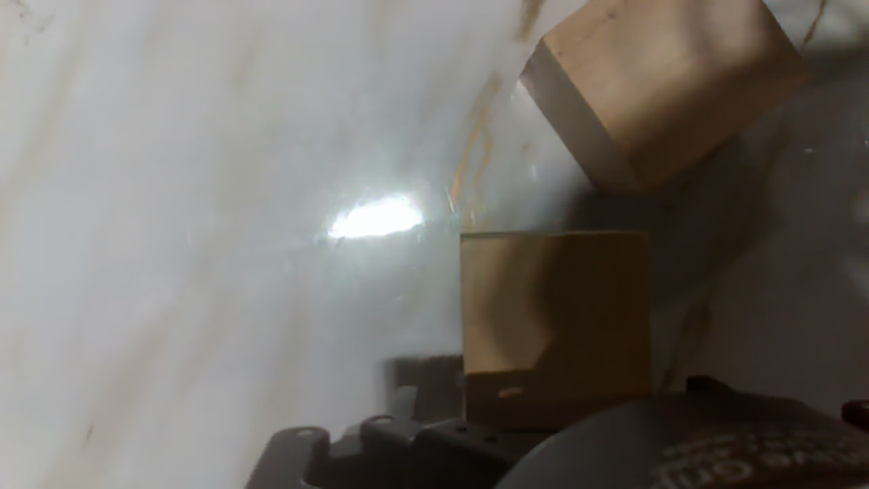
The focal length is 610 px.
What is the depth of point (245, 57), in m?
0.247
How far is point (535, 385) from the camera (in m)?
0.191
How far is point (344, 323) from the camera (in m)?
0.251
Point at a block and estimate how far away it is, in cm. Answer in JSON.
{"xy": [553, 287], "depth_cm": 19.0}
